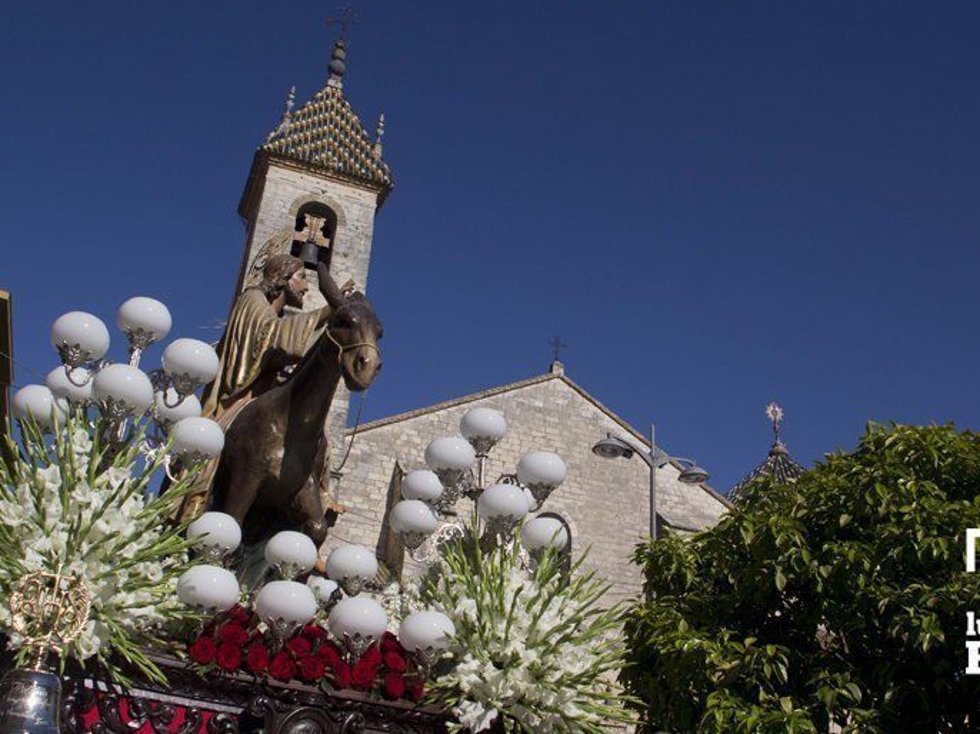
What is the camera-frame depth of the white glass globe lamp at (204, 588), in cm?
550.0
